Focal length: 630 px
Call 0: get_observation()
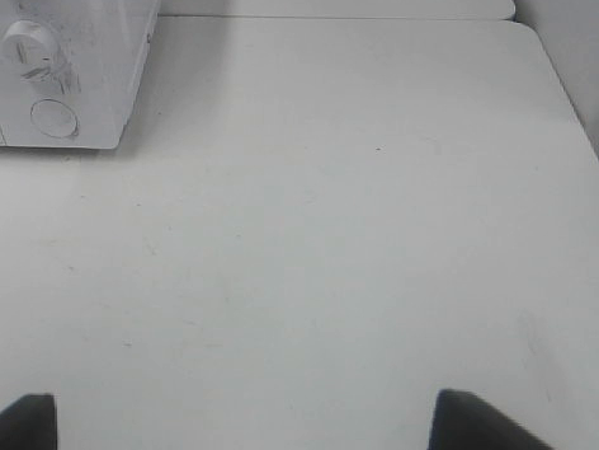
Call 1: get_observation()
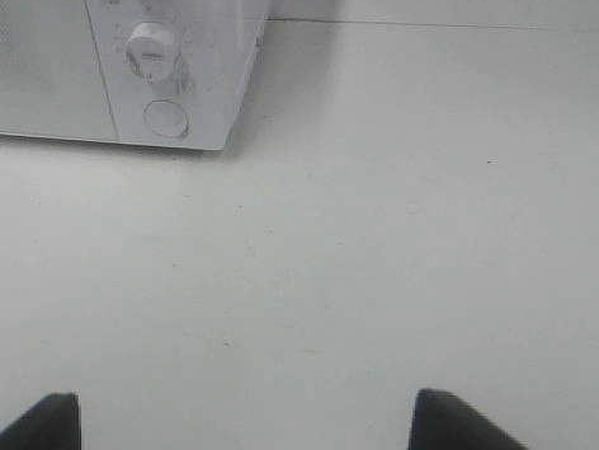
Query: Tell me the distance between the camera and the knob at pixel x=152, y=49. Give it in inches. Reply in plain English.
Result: Looks like 17.8 in.
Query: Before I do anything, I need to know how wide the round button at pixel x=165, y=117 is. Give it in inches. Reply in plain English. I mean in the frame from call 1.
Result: 1.4 in wide.
